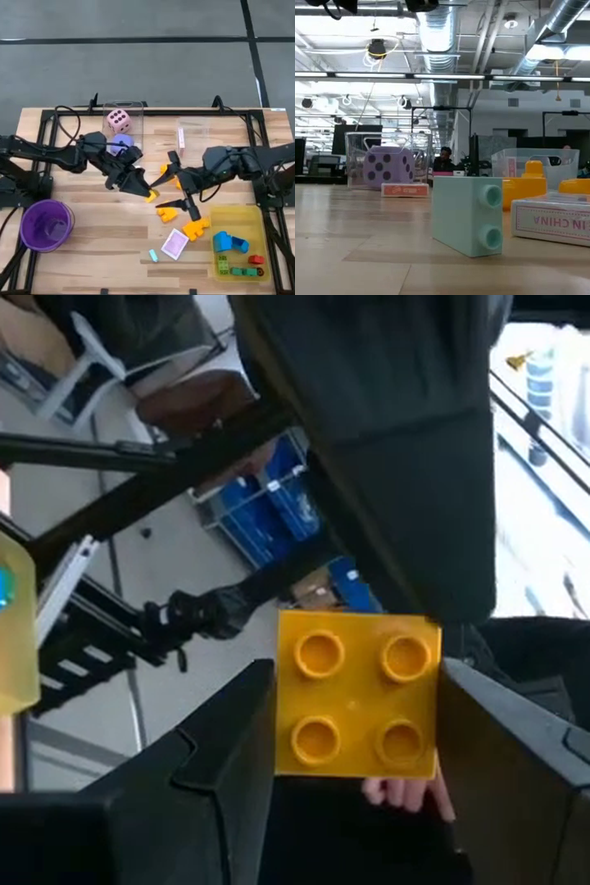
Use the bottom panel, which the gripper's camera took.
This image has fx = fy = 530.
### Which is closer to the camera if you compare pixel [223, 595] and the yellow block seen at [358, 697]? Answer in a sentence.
Of pixel [223, 595] and the yellow block seen at [358, 697], the one in front from the camera's view is the yellow block seen at [358, 697].

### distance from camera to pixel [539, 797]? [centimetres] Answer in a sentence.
Pixel [539, 797] lies at roughly 6.2 centimetres from the camera.

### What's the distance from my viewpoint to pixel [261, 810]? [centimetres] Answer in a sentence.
The z-distance from the camera to pixel [261, 810] is 8.5 centimetres.

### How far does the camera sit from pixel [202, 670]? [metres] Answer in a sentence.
Relative to the camera, pixel [202, 670] sits at a depth of 3.287 metres.

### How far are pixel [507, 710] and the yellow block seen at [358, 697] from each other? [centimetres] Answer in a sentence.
The yellow block seen at [358, 697] lies at a distance from pixel [507, 710] of about 3.2 centimetres.

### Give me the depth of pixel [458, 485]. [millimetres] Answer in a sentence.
Pixel [458, 485] is at a depth of 92 millimetres.

